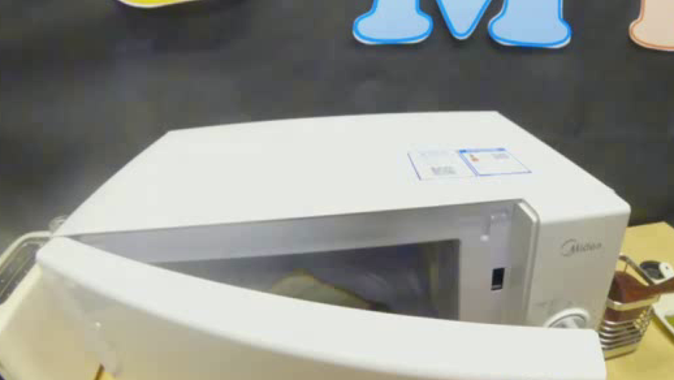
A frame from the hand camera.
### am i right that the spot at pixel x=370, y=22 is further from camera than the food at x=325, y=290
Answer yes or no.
yes

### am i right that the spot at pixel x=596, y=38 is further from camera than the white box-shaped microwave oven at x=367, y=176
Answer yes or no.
yes

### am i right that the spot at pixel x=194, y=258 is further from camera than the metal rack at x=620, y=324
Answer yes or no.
no

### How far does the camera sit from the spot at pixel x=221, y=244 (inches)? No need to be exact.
The spot at pixel x=221, y=244 is at a depth of 10 in.

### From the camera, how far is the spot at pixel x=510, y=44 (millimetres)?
Measured from the camera, the spot at pixel x=510, y=44 is 593 mm away.

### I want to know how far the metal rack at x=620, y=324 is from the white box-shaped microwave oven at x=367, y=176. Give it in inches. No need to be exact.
The 3D distance between the metal rack at x=620, y=324 and the white box-shaped microwave oven at x=367, y=176 comes to 13 in.

